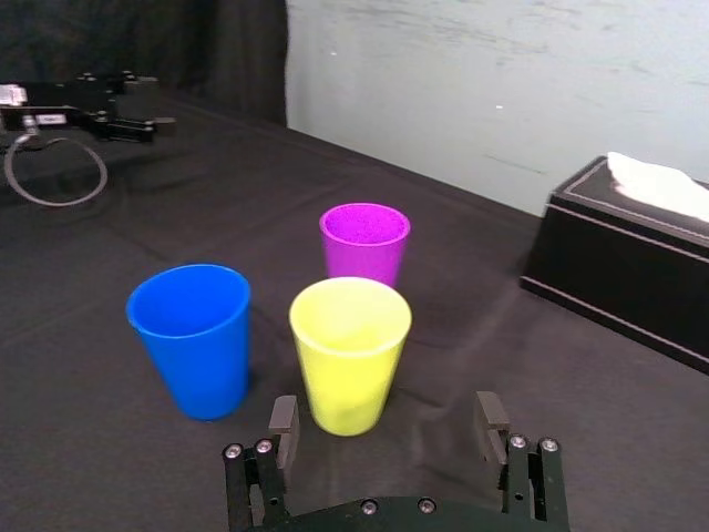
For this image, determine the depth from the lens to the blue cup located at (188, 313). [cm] 27.7 cm
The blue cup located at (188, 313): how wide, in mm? 55 mm
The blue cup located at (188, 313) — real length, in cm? 9.1 cm
